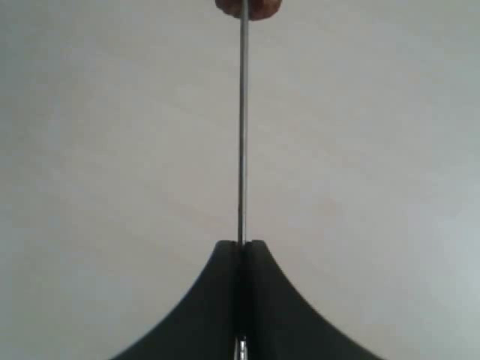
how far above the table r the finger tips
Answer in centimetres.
11 cm
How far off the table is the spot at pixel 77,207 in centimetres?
0 cm
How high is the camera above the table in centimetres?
22 cm
